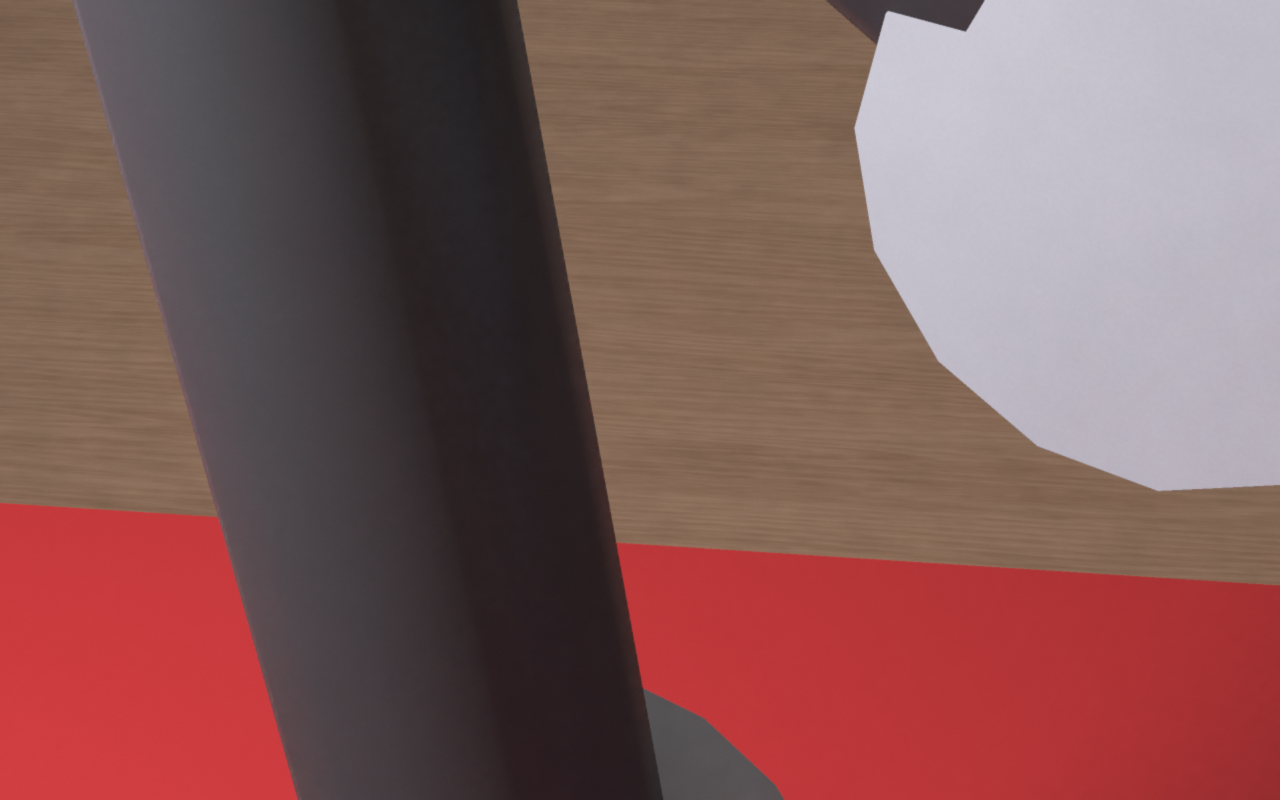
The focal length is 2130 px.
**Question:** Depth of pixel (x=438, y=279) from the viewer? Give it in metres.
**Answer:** It's about 0.40 m away.

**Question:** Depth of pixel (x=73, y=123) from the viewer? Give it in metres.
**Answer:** It's about 2.85 m away.

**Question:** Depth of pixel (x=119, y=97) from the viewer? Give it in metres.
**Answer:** It's about 0.40 m away.

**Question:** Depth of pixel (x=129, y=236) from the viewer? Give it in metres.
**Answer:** It's about 2.59 m away.

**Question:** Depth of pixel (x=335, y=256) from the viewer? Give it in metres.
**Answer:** It's about 0.40 m away.

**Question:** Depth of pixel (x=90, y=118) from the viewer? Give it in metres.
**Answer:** It's about 2.86 m away.

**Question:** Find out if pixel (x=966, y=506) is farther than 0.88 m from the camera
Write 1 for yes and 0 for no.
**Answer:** 1

